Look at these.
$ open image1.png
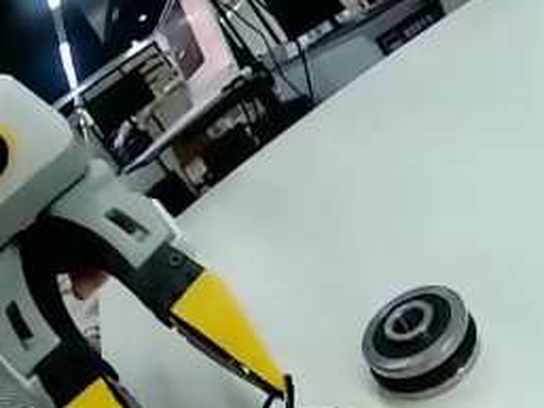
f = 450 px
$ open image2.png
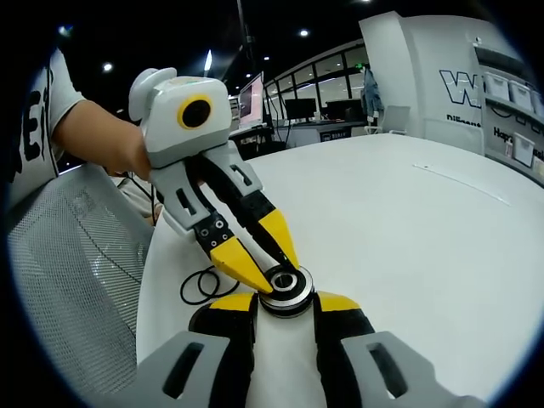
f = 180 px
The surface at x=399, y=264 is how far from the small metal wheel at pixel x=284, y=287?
Approximately 0.11 m.
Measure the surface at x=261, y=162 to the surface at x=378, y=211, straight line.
About 0.45 m, straight-line.
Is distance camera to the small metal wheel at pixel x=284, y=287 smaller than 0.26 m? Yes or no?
yes
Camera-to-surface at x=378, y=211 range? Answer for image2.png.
The surface at x=378, y=211 sits about 0.22 m away.
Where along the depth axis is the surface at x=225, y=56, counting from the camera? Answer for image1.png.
Approximately 0.79 m.
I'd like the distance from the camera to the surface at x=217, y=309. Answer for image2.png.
Its depth is about 0.08 m.
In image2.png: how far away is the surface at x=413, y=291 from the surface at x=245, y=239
Around 0.19 m, point to point.
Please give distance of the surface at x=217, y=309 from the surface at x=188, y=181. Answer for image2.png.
My estimate is 0.10 m.
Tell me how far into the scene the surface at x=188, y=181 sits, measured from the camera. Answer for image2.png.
The camera is 0.13 m from the surface at x=188, y=181.
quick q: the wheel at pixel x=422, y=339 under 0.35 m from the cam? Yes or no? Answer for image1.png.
yes
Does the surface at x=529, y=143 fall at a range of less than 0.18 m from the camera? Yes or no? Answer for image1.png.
no
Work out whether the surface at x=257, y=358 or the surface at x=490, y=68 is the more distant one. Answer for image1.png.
The surface at x=490, y=68, I'd say.
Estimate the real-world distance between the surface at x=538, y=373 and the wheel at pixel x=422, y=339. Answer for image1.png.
It's about 0.04 m.
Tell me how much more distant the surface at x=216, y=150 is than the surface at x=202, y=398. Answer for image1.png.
About 2.95 m further away.
